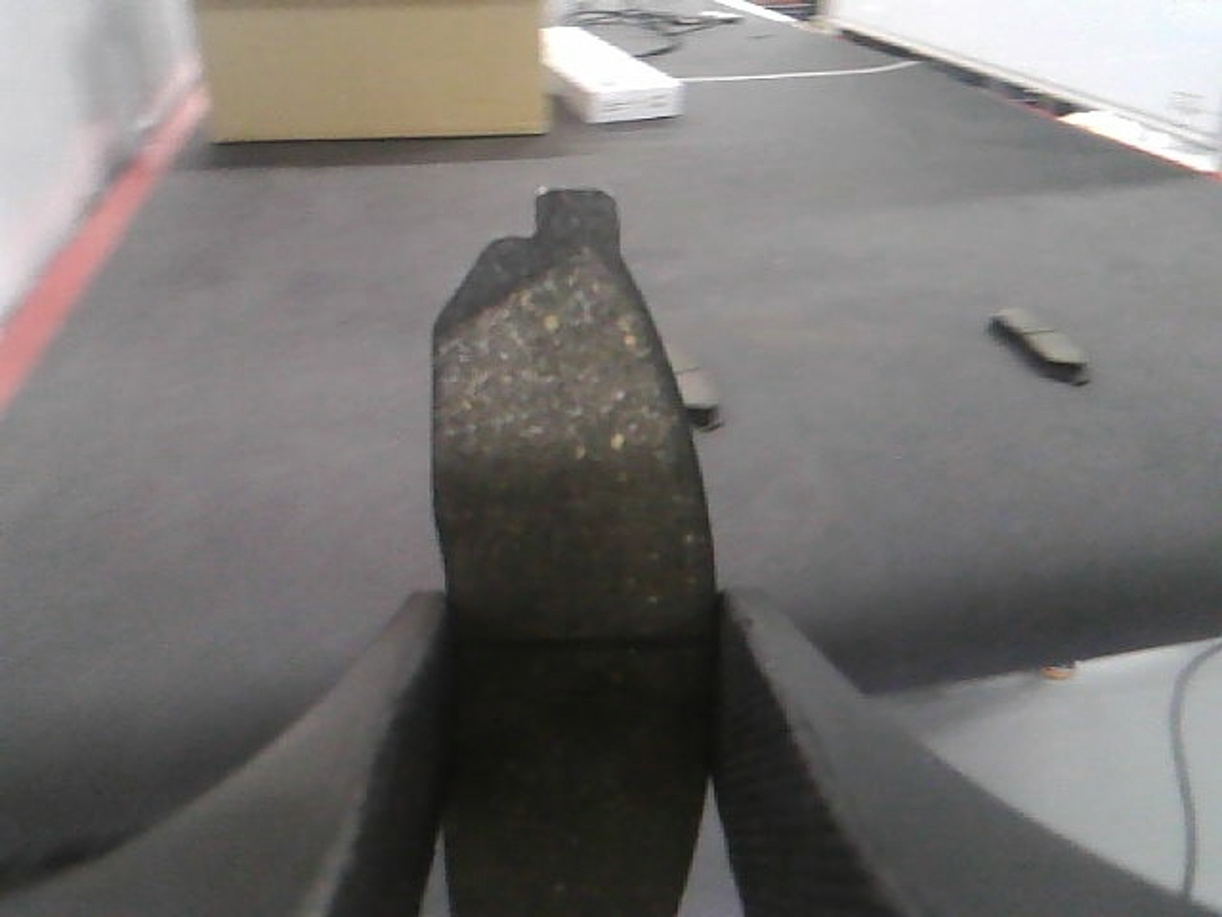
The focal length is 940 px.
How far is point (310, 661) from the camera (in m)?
0.47
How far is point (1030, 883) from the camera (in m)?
0.06
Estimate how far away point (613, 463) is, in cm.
11.5
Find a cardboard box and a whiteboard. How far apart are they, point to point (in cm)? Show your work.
Cardboard box: pixel (294, 67), depth: about 124.5 cm
Whiteboard: pixel (1142, 62), depth: about 130.2 cm
Gap in the image plane: about 114.7 cm
Depth gap = 130.2 - 124.5 = 5.7 cm
Total distance = sqrt(gap in the image plane^2 + depth gap^2) = sqrt(114.7^2 + 5.7^2) = 114.8 cm
